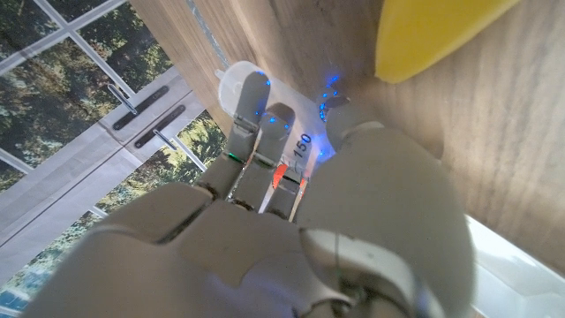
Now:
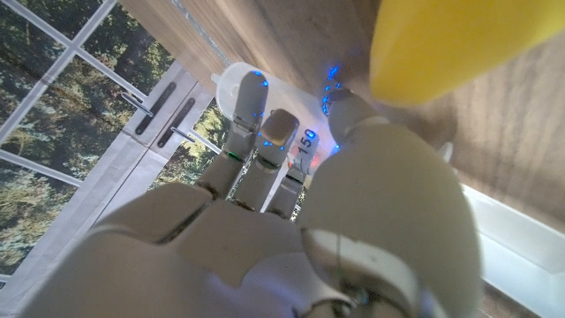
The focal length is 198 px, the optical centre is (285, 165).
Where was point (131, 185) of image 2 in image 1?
[93, 183]
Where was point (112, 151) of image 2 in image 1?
[80, 142]
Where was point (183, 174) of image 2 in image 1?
[155, 181]
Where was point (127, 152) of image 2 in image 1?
[97, 146]
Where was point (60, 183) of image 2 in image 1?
[4, 166]
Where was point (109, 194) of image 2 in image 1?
[63, 189]
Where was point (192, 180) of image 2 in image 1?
hidden
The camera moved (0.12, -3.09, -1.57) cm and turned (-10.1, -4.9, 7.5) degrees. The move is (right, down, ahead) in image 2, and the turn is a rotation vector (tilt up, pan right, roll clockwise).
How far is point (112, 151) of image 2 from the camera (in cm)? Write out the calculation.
Same point in image 1: (80, 142)
Lens distortion: small
Without the rotation = (80, 142) rotated by (10.1, 4.9, -7.5) degrees = (105, 134)
Disparity in y = 134 - 151 = -17 px
Pixels from centre = 134 - 165 = -31 px
Depth = (focal length * move down - pixels from centre * move ahead) / disparity = (198 * (-3.09) - (-31) * (-1.57)) / (-17) = (-611.82 - 48.67) / (-17) = -660.49 / (-17) = 38.9 cm
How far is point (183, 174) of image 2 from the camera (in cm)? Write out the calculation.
Same point in image 1: (155, 181)
Lens distortion: small
Without the rotation = (155, 181) rotated by (10.1, 4.9, -7.5) degrees = (179, 161)
Disparity in y = 161 - 174 = -13 px
Pixels from centre = 161 - 165 = -4 px
Depth = (focal length * move down - pixels from centre * move ahead) / disparity = (198 * (-3.09) - (-4) * (-1.57)) / (-13) = (-611.82 - 6.28) / (-13) = -618.1 / (-13) = 47.5 cm
